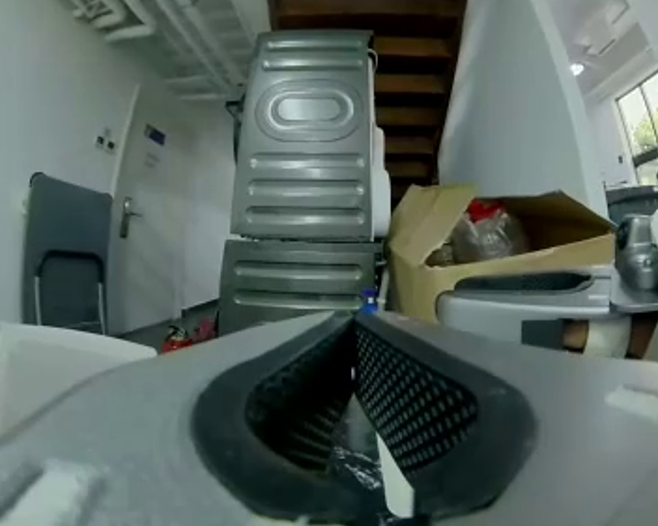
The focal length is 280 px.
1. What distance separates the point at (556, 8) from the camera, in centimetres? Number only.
104
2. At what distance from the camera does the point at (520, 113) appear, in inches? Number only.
42
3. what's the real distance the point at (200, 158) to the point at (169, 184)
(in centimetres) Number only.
65
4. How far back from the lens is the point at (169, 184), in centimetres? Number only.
248
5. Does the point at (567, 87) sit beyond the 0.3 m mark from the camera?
yes
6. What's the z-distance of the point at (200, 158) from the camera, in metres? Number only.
2.94
